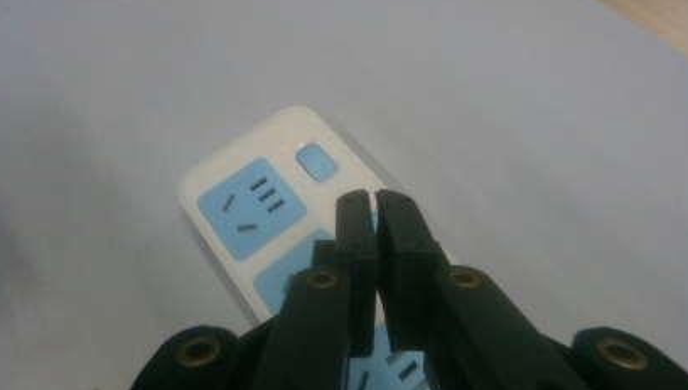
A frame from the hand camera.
Q: I want to know how far pixel (83, 75) is from the camera. Report lengths in metres. Return JSON.
A: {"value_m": 0.211}
Q: What's the range from the camera to pixel (64, 331) (metres)? Return JSON.
A: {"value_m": 0.156}
Q: Which object has the greater depth, the power strip at pixel (243, 203) or pixel (16, 51)? Return JSON.
A: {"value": "pixel (16, 51)"}
Q: Measure pixel (295, 189) to the power strip at pixel (243, 203), straight line. Report lengths in metres. Return JSON.
A: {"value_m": 0.022}
Q: Is pixel (64, 227) nearer to the point the photo was taken from than pixel (295, 189)? Return JSON.
A: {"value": false}
Q: How far does the camera sit from pixel (494, 46) (metres)? Return JSON.
A: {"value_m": 0.221}
Q: Give me the depth of pixel (10, 51). Report lengths in metres. Return JSON.
A: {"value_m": 0.217}
